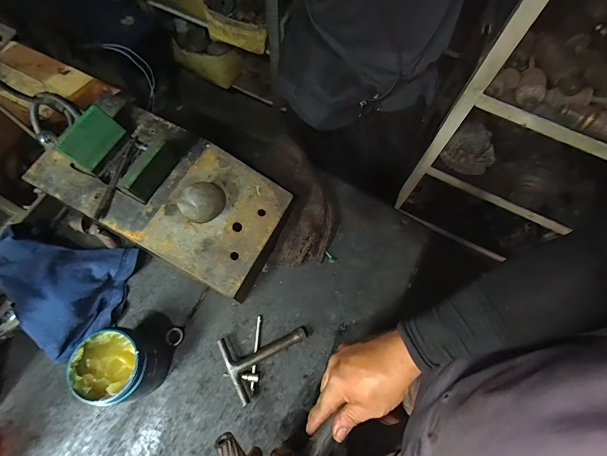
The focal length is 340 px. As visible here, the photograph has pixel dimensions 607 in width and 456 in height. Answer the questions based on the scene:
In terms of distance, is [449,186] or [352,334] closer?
[352,334]

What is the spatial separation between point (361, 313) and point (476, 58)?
0.902m

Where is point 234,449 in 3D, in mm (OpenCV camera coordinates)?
(-73, 236, 365)

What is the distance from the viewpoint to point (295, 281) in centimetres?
56.3

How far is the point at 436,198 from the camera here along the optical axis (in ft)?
4.181

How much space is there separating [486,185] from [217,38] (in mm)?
1113

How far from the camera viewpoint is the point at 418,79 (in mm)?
642

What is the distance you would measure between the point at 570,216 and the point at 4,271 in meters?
1.403

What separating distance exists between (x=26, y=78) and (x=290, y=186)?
58.0 cm

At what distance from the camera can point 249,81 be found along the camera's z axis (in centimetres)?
152.0

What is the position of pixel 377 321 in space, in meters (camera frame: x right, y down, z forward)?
(0.119, 0.151, 0.551)

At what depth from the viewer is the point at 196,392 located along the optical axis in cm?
50.4

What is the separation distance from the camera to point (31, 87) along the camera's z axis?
0.671 m

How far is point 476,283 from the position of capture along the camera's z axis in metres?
0.383

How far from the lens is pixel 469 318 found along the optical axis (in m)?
0.381

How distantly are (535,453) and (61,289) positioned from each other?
56.1 centimetres

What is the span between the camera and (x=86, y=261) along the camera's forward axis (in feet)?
1.681

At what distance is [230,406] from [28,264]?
35.7 centimetres

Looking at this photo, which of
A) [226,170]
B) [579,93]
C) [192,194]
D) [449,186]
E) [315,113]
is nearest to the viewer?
[192,194]

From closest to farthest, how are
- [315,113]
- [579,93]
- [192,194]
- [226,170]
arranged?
1. [192,194]
2. [226,170]
3. [315,113]
4. [579,93]

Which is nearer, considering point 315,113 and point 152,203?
point 152,203

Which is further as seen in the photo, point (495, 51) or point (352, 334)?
point (495, 51)

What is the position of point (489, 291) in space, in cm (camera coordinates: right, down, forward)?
(20.3, 6.9, 37.3)
